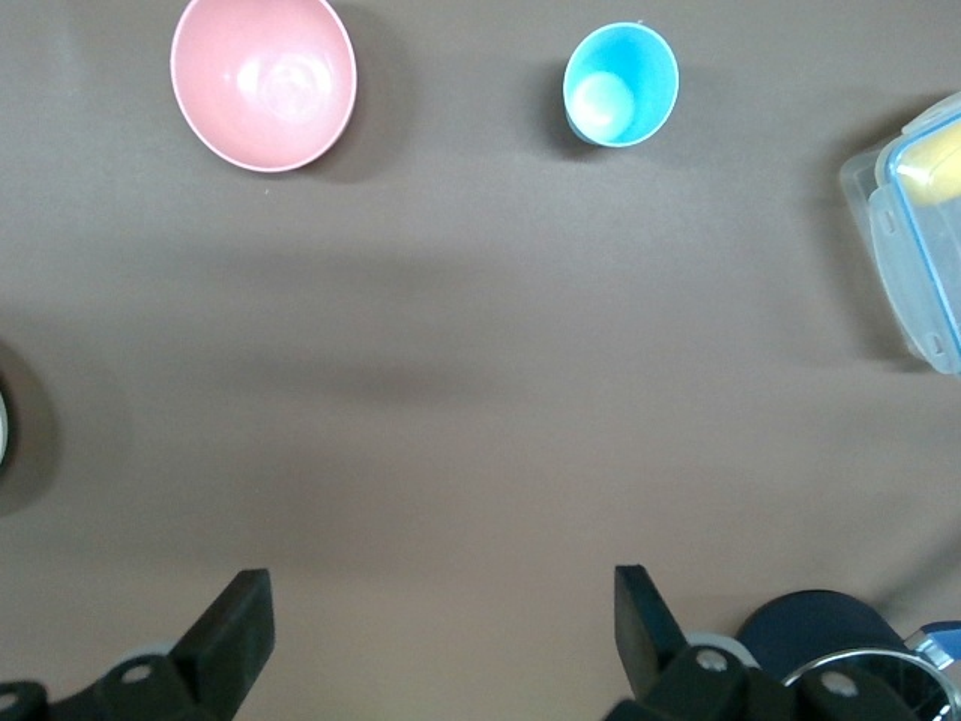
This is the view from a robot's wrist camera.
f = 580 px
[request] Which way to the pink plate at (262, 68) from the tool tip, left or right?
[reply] Left!
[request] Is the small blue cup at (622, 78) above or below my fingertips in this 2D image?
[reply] In the 2D image, the small blue cup at (622, 78) is above the fingertips.
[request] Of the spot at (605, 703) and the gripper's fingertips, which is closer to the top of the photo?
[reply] The gripper's fingertips are nearer the top of the photo than the spot at (605, 703).
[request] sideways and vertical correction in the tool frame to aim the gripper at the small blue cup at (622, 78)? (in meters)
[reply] The gripper should go 0.122 m right and 0.247 m up.
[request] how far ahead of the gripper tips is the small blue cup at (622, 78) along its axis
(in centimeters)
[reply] Roughly 31.8 cm ahead of the tips.
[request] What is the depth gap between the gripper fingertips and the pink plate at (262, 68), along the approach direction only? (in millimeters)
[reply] Looks like 320 mm.
